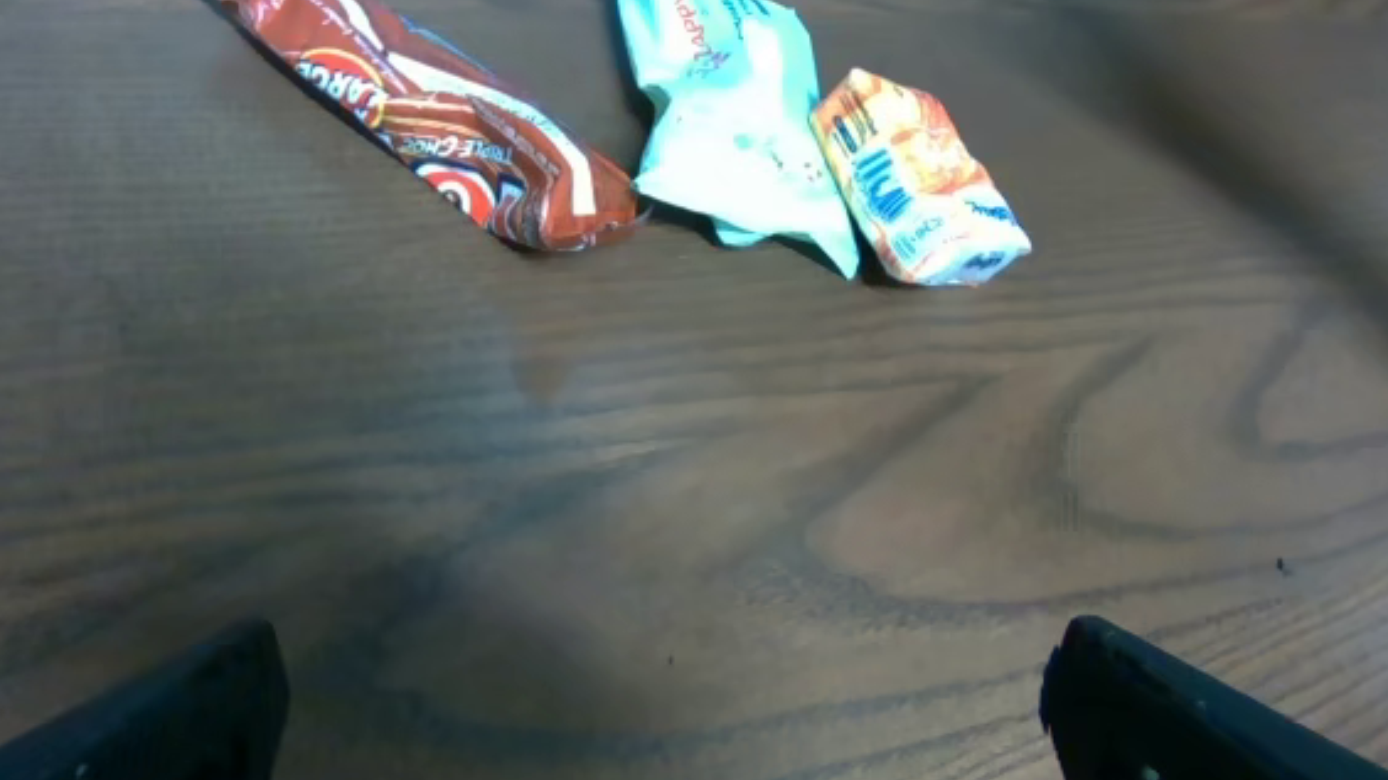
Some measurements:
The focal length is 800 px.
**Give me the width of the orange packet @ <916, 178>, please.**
44 mm

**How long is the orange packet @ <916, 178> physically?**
82 mm

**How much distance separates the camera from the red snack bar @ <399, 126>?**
227 mm

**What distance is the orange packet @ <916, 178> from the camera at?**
254 mm

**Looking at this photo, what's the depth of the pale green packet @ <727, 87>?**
260 mm

